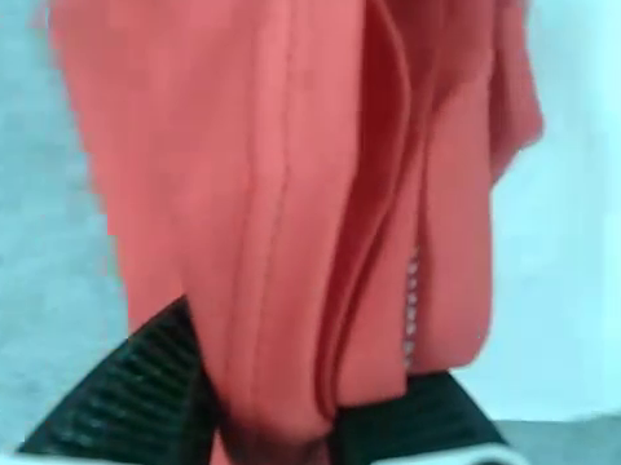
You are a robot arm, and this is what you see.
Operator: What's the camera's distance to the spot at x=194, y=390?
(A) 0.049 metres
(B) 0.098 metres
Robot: B
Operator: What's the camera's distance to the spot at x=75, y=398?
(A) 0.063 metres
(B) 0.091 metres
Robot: B
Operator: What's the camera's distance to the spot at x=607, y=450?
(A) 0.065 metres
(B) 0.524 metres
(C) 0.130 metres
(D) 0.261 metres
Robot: D
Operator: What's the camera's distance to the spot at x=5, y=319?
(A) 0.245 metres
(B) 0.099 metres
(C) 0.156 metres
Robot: A
